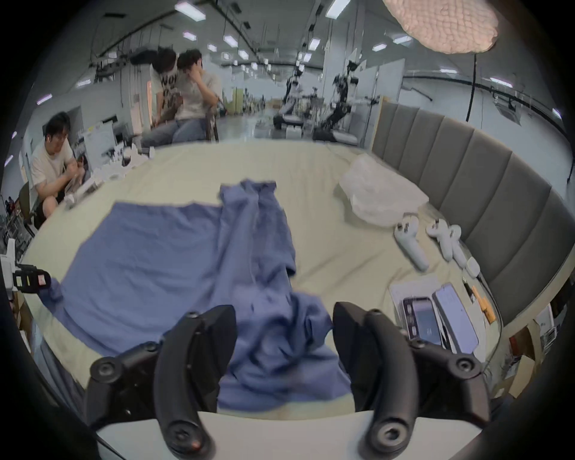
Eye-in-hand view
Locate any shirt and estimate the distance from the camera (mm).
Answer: (x=155, y=258), 254 mm
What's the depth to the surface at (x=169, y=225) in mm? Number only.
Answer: 321
